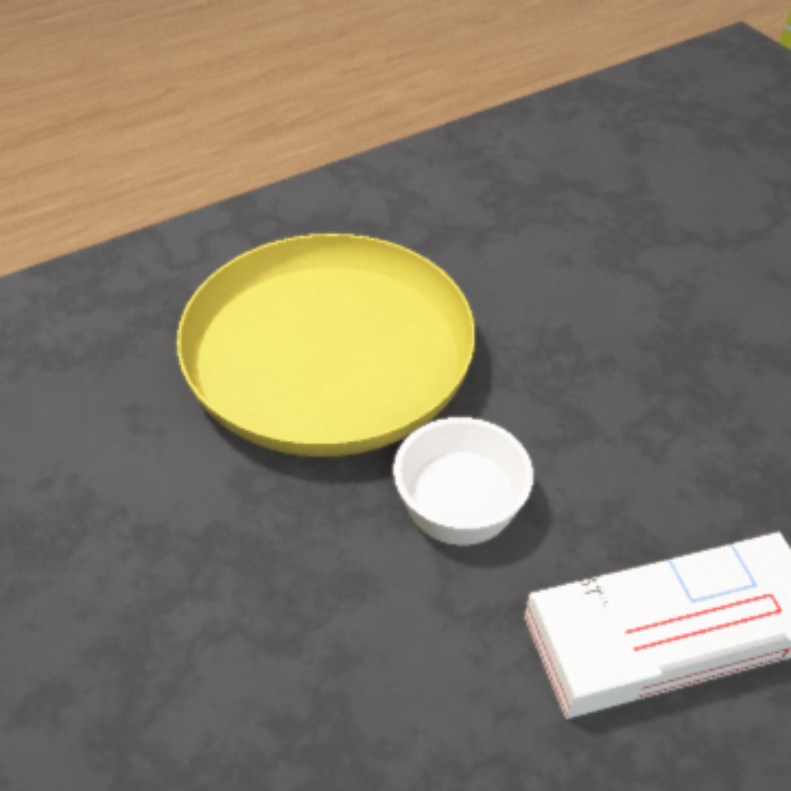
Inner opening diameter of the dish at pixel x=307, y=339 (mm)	147 millimeters
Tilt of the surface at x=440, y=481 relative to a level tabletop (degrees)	0 degrees
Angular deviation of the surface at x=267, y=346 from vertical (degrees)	90 degrees
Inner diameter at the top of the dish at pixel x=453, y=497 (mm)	56 millimeters
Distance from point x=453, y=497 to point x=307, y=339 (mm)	124 millimeters
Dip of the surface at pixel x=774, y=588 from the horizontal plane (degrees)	0 degrees
